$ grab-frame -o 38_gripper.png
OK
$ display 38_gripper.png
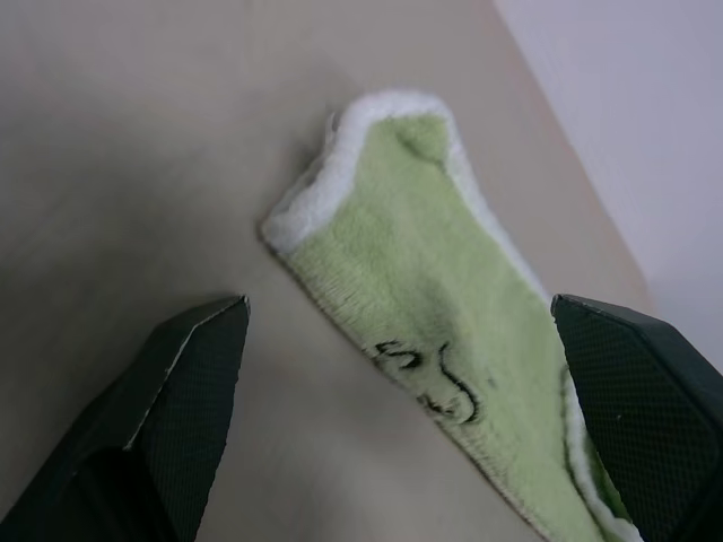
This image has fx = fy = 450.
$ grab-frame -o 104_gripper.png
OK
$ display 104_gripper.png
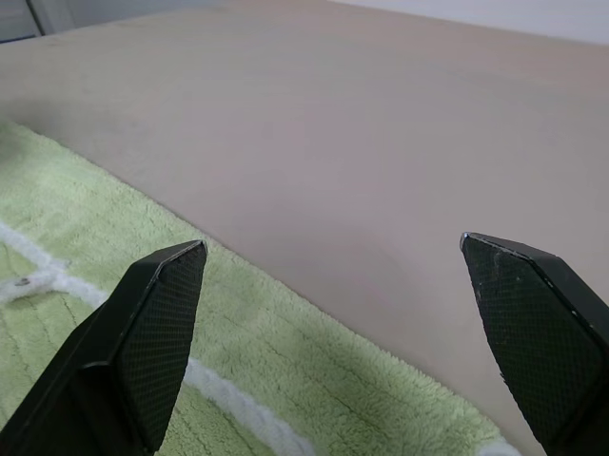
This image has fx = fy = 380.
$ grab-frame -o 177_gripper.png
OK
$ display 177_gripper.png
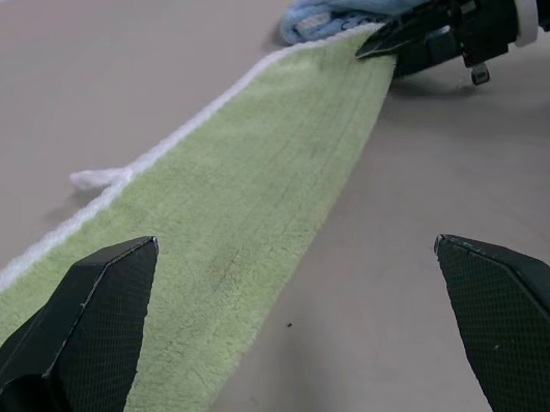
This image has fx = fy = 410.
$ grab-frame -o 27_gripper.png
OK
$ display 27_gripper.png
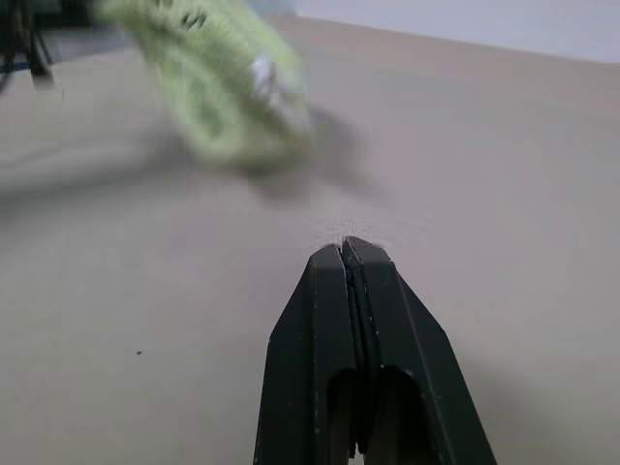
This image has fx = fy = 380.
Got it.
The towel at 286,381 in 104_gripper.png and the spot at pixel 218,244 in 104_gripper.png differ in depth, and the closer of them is the towel at 286,381 in 104_gripper.png.
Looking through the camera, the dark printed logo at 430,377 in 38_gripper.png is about 134 mm away.
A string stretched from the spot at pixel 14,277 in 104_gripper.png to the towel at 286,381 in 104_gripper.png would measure 154 mm.
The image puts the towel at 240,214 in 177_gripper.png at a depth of 207 mm.
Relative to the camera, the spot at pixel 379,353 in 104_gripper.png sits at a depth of 149 mm.
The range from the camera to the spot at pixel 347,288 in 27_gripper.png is 73 mm.
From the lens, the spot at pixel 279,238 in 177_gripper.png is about 195 mm away.
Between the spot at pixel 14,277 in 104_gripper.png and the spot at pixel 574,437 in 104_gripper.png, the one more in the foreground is the spot at pixel 574,437 in 104_gripper.png.
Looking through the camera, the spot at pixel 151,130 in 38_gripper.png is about 93 mm away.
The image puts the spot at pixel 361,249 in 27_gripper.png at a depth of 84 mm.
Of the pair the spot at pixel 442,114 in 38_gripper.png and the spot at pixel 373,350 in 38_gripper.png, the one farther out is the spot at pixel 442,114 in 38_gripper.png.
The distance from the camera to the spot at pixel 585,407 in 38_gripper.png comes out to 87 mm.
